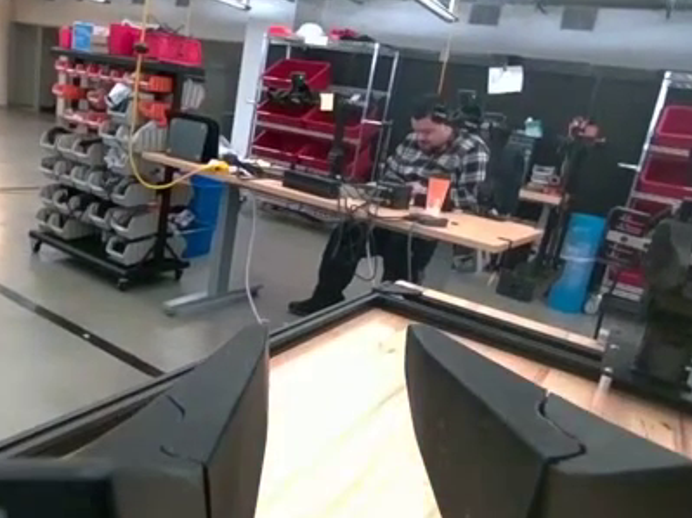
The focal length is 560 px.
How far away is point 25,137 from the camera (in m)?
5.25

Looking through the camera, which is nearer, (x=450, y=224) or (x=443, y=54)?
(x=450, y=224)

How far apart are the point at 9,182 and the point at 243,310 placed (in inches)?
121.32

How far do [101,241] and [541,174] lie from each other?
3.05 metres

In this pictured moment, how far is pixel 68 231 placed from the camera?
325.9 cm

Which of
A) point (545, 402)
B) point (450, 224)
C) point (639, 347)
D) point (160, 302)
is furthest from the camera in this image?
point (160, 302)

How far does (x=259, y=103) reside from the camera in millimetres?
5033

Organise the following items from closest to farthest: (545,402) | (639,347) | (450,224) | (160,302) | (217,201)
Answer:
(545,402)
(639,347)
(450,224)
(160,302)
(217,201)

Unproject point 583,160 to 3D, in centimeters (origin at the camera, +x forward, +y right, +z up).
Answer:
(424.0, 170.4, 71.6)

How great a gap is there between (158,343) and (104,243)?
97.3 cm

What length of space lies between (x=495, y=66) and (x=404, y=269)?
296.6 cm

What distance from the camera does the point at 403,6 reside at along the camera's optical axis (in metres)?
4.98

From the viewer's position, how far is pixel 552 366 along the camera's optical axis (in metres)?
0.75

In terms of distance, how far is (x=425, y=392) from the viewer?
0.308 ft

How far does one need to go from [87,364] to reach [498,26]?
163.67 inches

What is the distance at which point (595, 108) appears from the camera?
4.24 meters

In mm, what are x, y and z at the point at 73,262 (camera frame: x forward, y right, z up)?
(3354, -1704, -22)

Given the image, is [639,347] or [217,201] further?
[217,201]

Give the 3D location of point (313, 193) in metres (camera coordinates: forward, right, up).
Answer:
(2.411, -0.147, 0.282)

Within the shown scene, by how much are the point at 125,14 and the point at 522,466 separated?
6145 mm

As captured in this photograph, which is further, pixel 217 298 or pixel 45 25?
pixel 45 25

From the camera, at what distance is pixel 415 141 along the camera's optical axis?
285.8 centimetres

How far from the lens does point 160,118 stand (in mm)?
2863
